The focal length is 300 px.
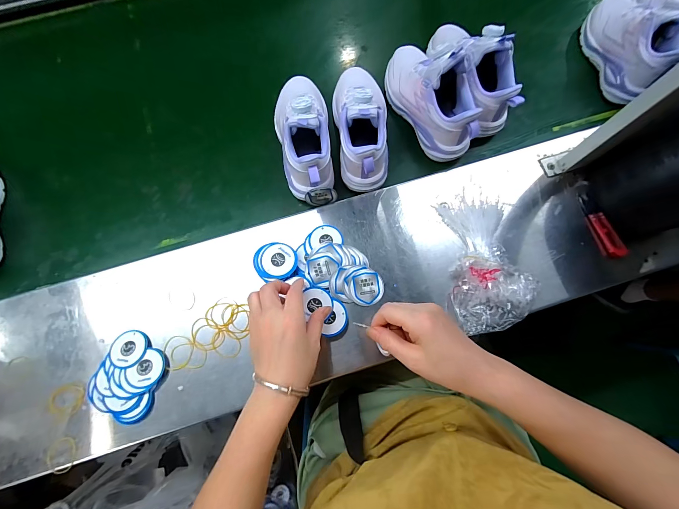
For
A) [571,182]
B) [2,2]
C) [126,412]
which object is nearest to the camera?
[126,412]

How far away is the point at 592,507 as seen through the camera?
0.732 ft

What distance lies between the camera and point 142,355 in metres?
0.396

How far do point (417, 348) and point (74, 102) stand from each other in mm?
702

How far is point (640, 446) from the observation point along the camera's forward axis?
0.844ft

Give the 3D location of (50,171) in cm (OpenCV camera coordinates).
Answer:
(-48.4, -13.9, 49.8)

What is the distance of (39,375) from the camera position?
397mm

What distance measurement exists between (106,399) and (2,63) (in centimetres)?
68.3

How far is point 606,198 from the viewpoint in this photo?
1.430 feet

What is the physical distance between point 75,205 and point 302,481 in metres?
0.568

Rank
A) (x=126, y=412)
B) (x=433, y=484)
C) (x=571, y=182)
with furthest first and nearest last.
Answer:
(x=571, y=182), (x=126, y=412), (x=433, y=484)

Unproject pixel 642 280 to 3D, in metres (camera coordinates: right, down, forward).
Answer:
(1.070, 0.093, 1.047)

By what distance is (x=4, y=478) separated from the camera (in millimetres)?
357

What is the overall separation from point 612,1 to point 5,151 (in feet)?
3.603

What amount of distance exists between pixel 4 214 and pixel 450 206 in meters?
0.720

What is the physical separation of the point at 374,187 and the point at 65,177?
1.689 feet

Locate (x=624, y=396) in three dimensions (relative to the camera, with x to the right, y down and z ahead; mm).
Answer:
(1138, 570, 1187)

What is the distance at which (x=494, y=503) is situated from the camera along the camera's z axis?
0.242 metres

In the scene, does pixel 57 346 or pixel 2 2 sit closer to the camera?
pixel 57 346

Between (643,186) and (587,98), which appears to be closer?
(643,186)

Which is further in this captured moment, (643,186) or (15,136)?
(15,136)

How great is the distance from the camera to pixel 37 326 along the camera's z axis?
0.415 m

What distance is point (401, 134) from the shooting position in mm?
512
